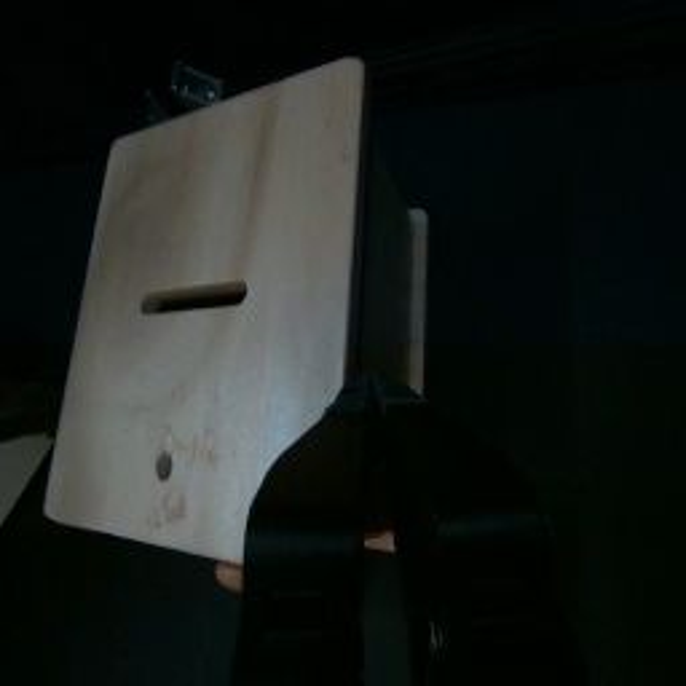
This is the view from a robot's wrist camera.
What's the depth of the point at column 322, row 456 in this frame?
about 9.0 centimetres
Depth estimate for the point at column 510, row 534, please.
about 7.1 centimetres
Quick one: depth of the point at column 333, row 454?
about 9.1 centimetres
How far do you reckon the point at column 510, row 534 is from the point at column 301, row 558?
about 3.5 centimetres
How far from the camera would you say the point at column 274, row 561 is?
about 7.0 centimetres
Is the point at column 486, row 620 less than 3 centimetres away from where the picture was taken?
no
